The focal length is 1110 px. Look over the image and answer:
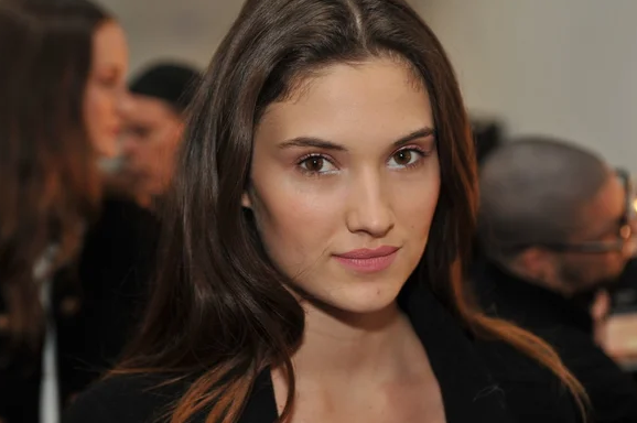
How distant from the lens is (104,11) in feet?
8.97

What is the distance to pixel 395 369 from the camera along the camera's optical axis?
177 cm

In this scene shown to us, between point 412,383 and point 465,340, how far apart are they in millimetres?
125

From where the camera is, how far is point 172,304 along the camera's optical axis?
173 cm

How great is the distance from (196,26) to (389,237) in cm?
373

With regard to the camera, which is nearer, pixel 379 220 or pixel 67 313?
pixel 379 220

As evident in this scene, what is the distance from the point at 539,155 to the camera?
2.62m

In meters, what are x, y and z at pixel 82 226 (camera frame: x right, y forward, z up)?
(-0.55, 2.58, -0.03)

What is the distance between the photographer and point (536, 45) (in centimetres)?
367

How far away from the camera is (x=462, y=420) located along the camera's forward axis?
1742 mm

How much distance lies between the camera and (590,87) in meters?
3.43

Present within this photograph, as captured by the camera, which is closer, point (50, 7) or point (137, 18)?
point (50, 7)

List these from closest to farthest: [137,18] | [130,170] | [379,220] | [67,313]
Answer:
[379,220], [67,313], [130,170], [137,18]

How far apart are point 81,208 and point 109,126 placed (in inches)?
9.8

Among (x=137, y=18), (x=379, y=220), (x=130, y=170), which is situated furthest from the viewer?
(x=137, y=18)

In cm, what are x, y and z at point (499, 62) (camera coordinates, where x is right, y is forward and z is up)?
(64, 390, 52)

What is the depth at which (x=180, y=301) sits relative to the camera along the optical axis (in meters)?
1.70

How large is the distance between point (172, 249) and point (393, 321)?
0.38m

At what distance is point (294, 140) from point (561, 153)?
1.23 metres

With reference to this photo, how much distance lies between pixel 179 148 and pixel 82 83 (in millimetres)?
998

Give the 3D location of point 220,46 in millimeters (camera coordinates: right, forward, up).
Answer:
(-143, 1622, 241)

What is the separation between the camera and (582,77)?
3.47 metres
